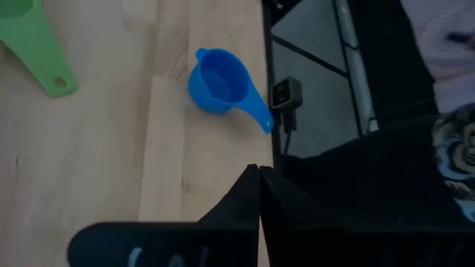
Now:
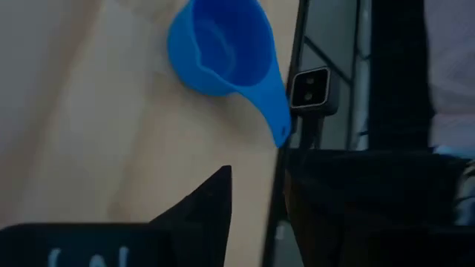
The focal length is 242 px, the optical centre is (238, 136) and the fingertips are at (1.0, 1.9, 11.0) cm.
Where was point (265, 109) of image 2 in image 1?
[252, 112]
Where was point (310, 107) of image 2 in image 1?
[285, 105]
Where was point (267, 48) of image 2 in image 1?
[244, 77]
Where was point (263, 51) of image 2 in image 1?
[243, 79]
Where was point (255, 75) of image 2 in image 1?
[242, 94]
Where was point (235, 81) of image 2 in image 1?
[232, 101]
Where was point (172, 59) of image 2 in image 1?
[194, 98]
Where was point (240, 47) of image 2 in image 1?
[229, 80]
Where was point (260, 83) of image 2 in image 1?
[245, 97]
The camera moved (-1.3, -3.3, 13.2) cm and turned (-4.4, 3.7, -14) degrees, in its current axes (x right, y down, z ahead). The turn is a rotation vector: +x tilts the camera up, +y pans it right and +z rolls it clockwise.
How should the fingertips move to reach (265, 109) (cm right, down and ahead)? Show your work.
Same point in image 1: (252, 112)
Lens distortion: small
Without the rotation = (252, 112) rotated by (4.4, -3.7, 14) degrees = (244, 96)
Shift in x = 244 - 265 = -21 px
Pixels from centre = 244 - 238 = 6 px
Depth = (focal length × move right - pixels from centre × move ahead) / shift = (242 × (-1.3) - 6 × 13.2) / (-21) = (-314.6 - 79.2) / (-21) = -393.8 / (-21) = 18.8 cm
Right of the camera = (x - centre x) × depth / focal length = (265 - 238) × 18.8 / 242 = 2.1 cm
Down from the camera = (y - centre y) × depth / focal length = (109 - 136) × 18.8 / 242 = -2.1 cm
From the fingertips = (right, down, depth) - fingertips = (2.1, -2.1, 18.8) - (1.0, 1.9, 11.0) = (1.1, -4.0, 7.8) cm
Between the fingers? no
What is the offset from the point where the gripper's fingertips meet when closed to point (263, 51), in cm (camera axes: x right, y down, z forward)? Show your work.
Same point in image 1: (243, 79)
Lens distortion: small
Without the rotation = (243, 79) rotated by (4.4, -3.7, 14) degrees = (244, 60)
Shift in x = 244 - 263 = -19 px
Pixels from centre = 244 - 238 = 6 px
Depth = (focal length × move right - pixels from centre × move ahead) / shift = (242 × (-1.3) - 6 × 13.2) / (-19) = (-314.6 - 79.2) / (-19) = -393.8 / (-19) = 20.7 cm
Right of the camera = (x - centre x) × depth / focal length = (263 - 238) × 20.7 / 242 = 2.1 cm
Down from the camera = (y - centre y) × depth / focal length = (51 - 136) × 20.7 / 242 = -7.3 cm
From the fingertips = (right, down, depth) - fingertips = (2.1, -7.3, 20.7) - (1.0, 1.9, 11.0) = (1.1, -9.2, 9.7) cm
Between the fingers? no
